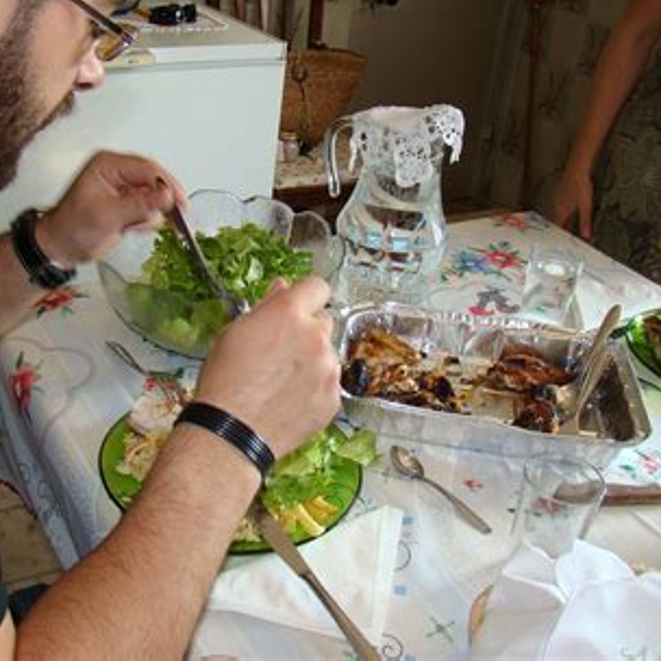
Q1. Would you say the plate with food at column 283, row 492 sits under 0.5 m away from the camera?
A1. No

Q2. What's the distance from my viewpoint to the metal baking tray in m?
A2. 1.5 m

Q3. distance from the glass salad bowl at column 229, row 255 to the green plate at column 133, row 485 in m?
A3. 0.3 m

Q4. What's the depth to the glass salad bowl at column 229, row 255 in m?
A4. 1.5 m

Q5. Camera-to-green plate at column 133, row 485 range in m?
A5. 1.2 m

Q6. Point column 153, row 201 — depth in m?
A6. 1.4 m

Q7. Are the camera and point column 214, row 407 less than 2 m apart?
A7. Yes

